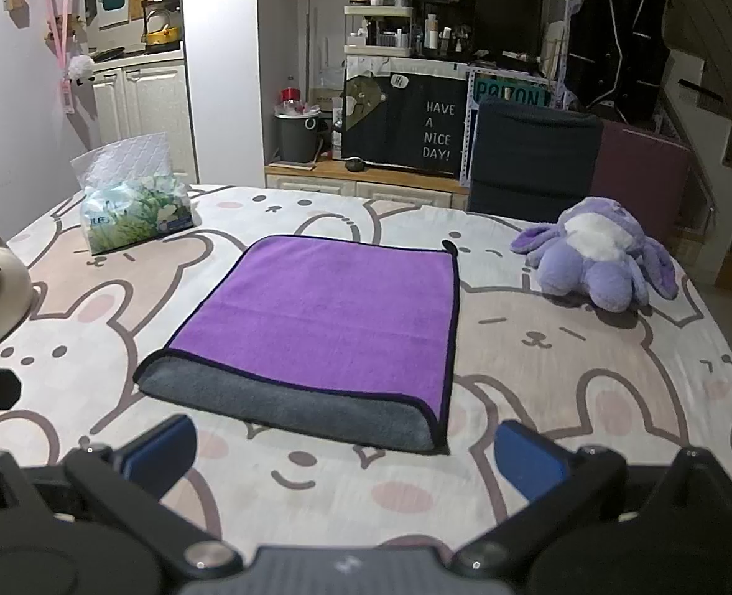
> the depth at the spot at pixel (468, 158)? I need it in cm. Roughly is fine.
It's 216 centimeters away.
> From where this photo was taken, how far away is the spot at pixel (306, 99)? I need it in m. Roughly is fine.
Close to 2.54 meters.
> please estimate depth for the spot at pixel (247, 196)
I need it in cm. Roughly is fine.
Approximately 81 centimeters.
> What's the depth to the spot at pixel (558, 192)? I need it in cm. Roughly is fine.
130 centimeters or so.
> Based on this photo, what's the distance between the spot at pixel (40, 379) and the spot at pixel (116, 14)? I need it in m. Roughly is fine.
That's roughly 3.16 meters.
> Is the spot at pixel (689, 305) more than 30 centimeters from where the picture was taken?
Yes.
